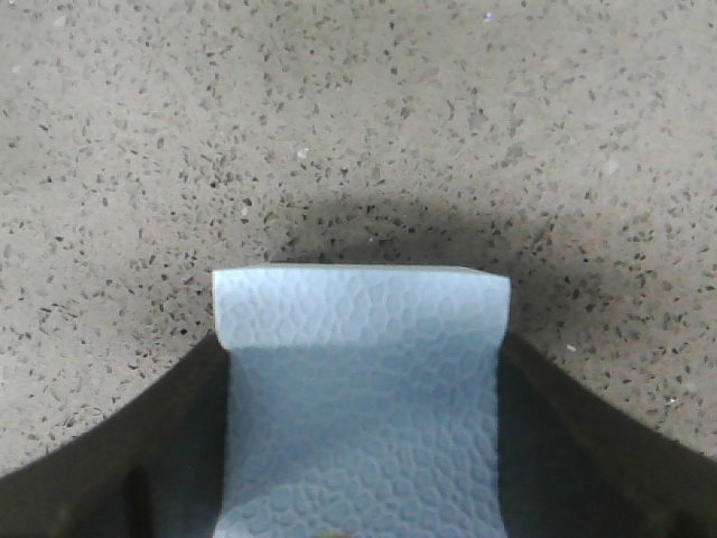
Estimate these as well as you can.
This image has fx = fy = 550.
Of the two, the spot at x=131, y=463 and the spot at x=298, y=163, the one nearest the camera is the spot at x=131, y=463.
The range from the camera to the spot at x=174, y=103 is 7 inches.
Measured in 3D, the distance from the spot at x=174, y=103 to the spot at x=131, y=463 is 5 inches.
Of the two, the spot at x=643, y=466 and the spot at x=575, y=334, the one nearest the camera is the spot at x=643, y=466.
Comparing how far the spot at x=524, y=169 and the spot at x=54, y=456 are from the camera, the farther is the spot at x=524, y=169.
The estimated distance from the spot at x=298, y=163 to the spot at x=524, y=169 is 3 inches.
